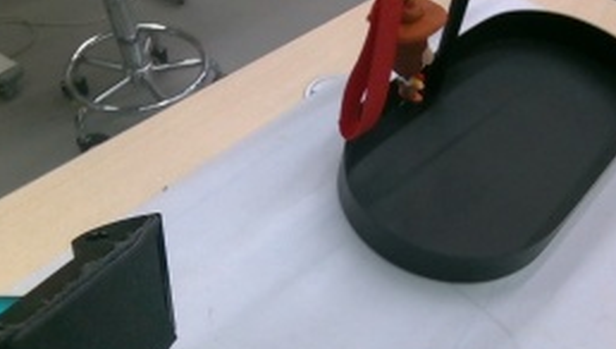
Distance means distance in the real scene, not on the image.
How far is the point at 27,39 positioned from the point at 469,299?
5.209 ft

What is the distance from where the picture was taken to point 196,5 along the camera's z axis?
1677 millimetres

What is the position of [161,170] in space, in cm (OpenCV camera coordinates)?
(-10.4, -0.2, 38.8)

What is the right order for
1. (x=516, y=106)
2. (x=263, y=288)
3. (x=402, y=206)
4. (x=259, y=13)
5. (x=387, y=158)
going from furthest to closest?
(x=259, y=13)
(x=516, y=106)
(x=387, y=158)
(x=402, y=206)
(x=263, y=288)

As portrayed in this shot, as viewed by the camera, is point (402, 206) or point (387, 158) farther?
point (387, 158)

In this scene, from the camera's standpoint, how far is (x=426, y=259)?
286 mm

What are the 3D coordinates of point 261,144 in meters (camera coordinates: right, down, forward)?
(-0.032, -0.021, 0.379)

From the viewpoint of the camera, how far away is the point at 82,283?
0.070m

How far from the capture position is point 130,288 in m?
0.082

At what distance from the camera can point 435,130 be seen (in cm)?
38.5

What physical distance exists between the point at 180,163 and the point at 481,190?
0.217m

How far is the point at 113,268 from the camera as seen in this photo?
0.078 metres

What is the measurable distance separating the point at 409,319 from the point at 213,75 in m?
1.126

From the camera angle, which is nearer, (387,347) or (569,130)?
(387,347)

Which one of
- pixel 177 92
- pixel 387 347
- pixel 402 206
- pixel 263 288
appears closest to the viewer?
pixel 387 347

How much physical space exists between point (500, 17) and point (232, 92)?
0.238 m

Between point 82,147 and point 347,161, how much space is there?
1.025 meters

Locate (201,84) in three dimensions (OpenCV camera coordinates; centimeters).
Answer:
(-23.9, -20.3, 123.7)

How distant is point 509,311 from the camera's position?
0.286 meters

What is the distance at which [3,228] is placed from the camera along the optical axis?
0.356 m

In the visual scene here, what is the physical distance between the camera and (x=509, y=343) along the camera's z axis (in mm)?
273

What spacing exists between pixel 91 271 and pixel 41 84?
1.510 m

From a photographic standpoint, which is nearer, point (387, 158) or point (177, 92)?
point (387, 158)
